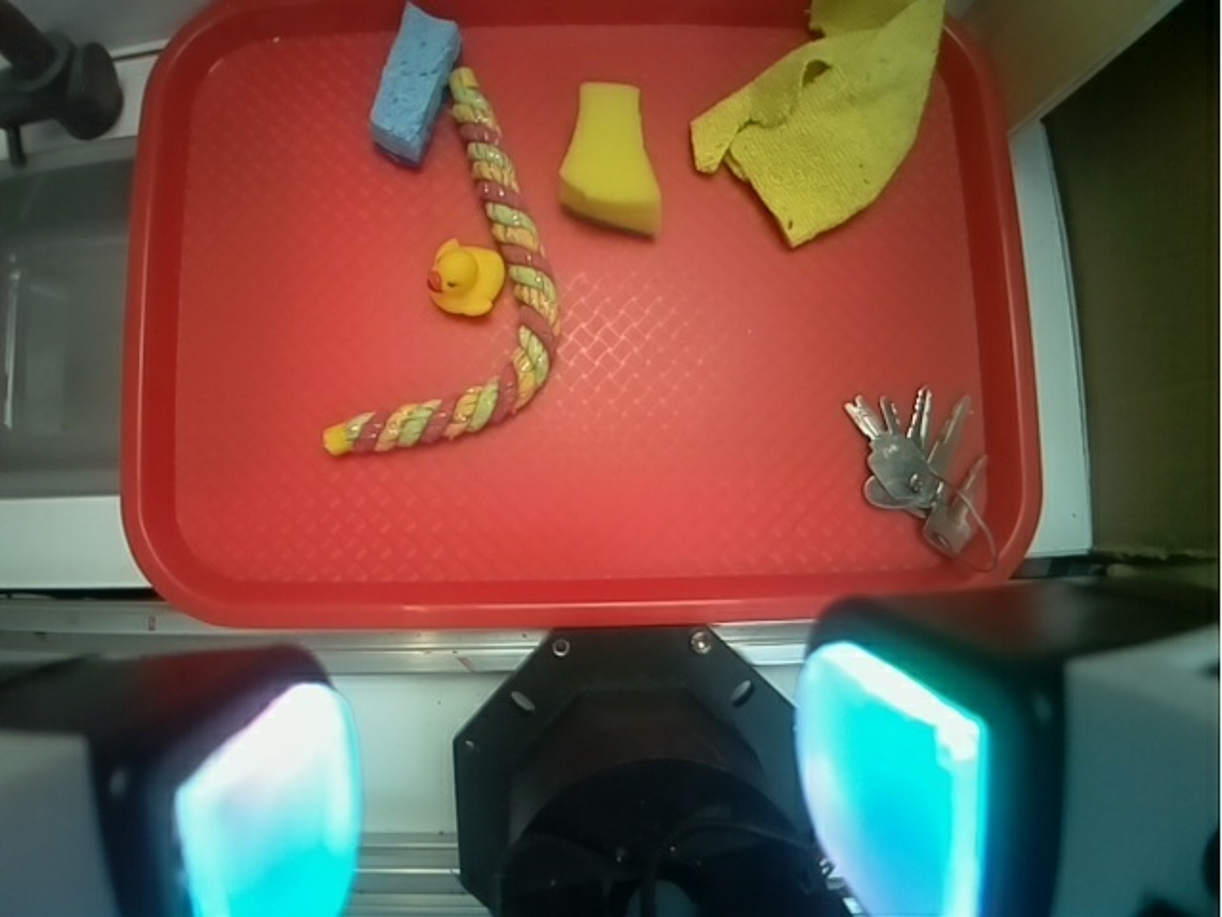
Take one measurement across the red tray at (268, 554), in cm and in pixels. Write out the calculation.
True size ≈ 40.7 cm
Edges: (128, 313), (1024, 313)
Apparent size = 1024 - 128 = 896 px
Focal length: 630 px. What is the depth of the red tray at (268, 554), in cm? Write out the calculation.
Depth = focal length * true size / apparent size = 630 * 40.7 / 896 = 28.6 cm
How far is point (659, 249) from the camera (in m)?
0.292
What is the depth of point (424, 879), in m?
0.276
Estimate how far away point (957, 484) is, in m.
0.288
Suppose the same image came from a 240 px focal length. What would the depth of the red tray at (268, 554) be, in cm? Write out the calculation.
Depth = focal length * true size / apparent size = 240 * 40.7 / 896 = 10.9 cm
